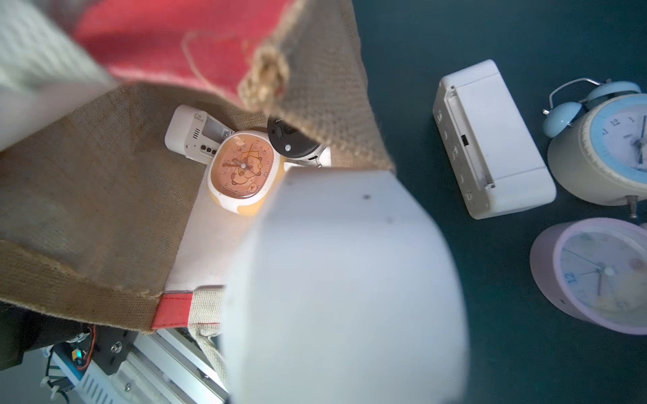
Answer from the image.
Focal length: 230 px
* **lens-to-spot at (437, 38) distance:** 32.0 centimetres.
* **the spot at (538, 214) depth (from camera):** 24.0 centimetres.
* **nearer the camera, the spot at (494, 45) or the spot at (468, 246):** The spot at (468, 246).
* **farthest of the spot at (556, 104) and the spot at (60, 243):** The spot at (556, 104).
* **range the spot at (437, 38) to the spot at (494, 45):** 7.2 centimetres.
